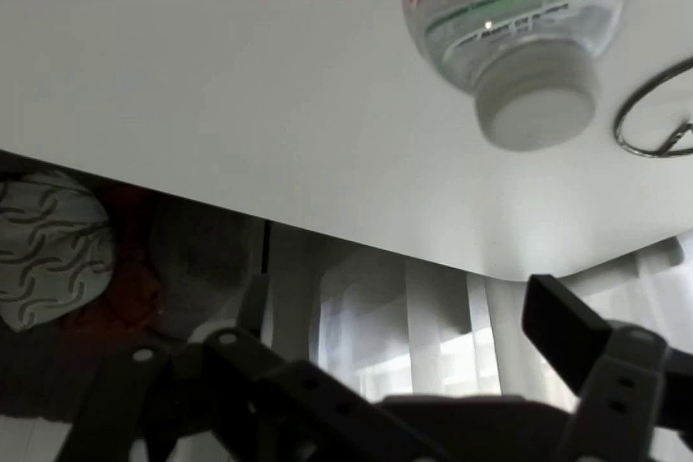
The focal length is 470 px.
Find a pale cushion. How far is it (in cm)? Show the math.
Position in the image: (30, 222)
Endpoints: (14, 180), (68, 312)
Span in the image = √((68 − 14)² + (312 − 180)²) = 143 px
Actual span ≈ 35.9 cm
Distance = focal length × actual span ÷ span in the image = 470 × 35.9 ÷ 143 = 118.0 cm
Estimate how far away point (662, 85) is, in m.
0.35
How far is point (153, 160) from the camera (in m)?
0.47
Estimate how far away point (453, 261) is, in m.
0.66
